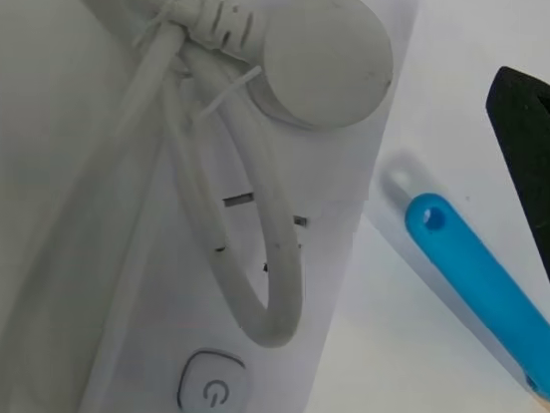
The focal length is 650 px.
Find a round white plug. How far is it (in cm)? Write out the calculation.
Pixel: (321, 86)
Edge pixels: (264, 42), (391, 79)
Size in the image = √((391 - 264)² + (79 - 42)²) = 132 px
Real size ≈ 3.1 cm
Depth = focal length × real size / size in the image = 650 × 3.1 / 132 = 15.3 cm
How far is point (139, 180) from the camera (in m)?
0.182
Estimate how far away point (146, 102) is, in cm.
17.2
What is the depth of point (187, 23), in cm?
15.9
